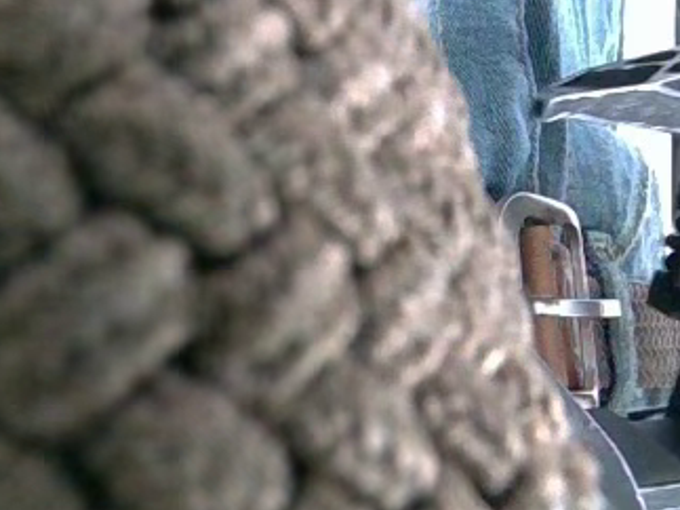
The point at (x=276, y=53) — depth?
Its depth is about 6.5 cm.
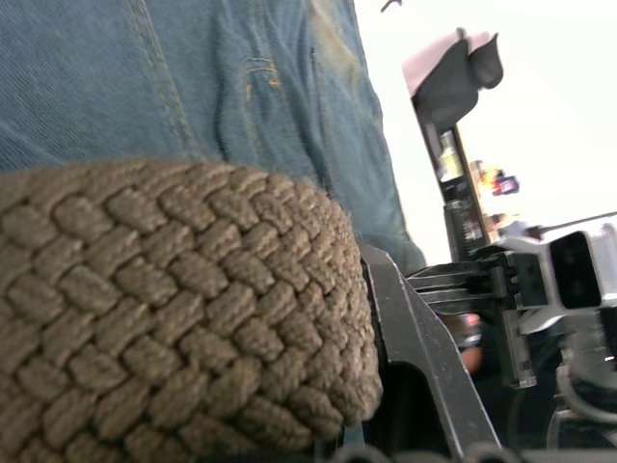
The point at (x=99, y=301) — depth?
Its depth is about 5.0 cm.
